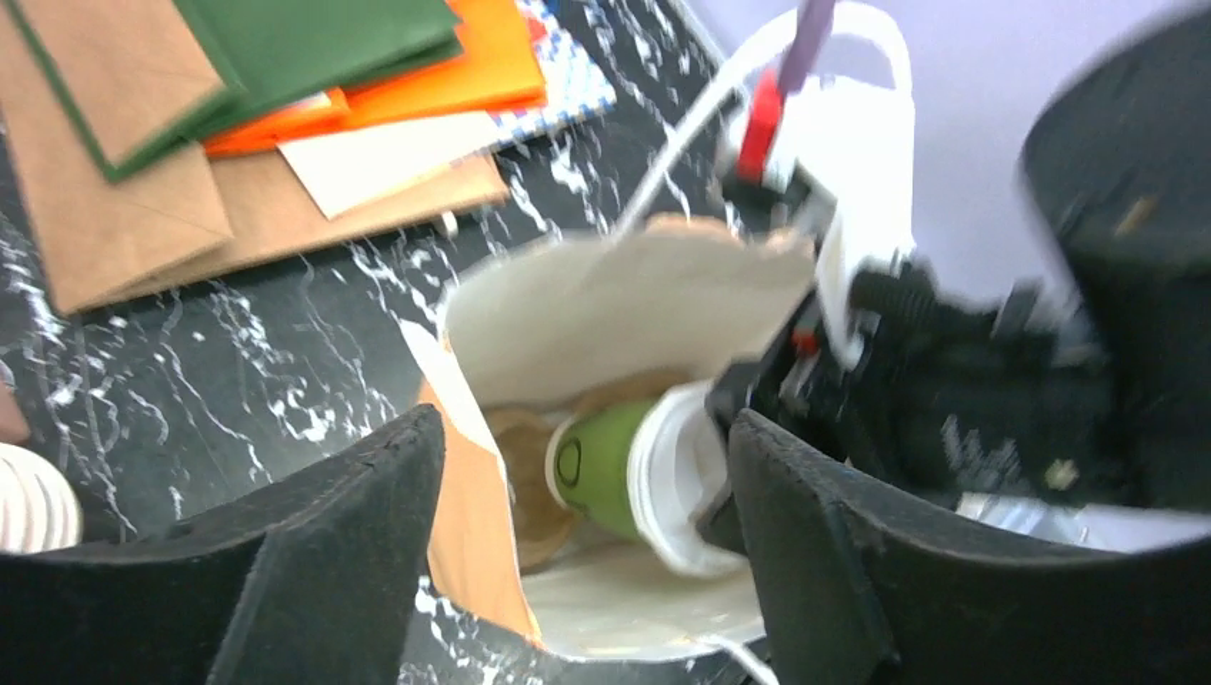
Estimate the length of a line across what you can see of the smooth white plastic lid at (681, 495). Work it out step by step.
Physical size ≈ 7.9 cm
Endpoints: (663, 397), (696, 575)
Size in the image = sqrt((696 - 663)^2 + (575 - 397)^2) = 181 px
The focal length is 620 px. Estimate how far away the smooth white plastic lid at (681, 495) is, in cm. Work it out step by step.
Distance from the camera = focal length * physical size / size in the image = 620 * 7.9 / 181 = 27.1 cm
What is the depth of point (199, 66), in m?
0.393
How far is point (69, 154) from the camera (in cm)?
40.4
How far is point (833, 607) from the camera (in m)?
0.088
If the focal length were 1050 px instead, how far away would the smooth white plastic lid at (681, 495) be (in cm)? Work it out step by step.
Distance from the camera = focal length * physical size / size in the image = 1050 * 7.9 / 181 = 45.8 cm
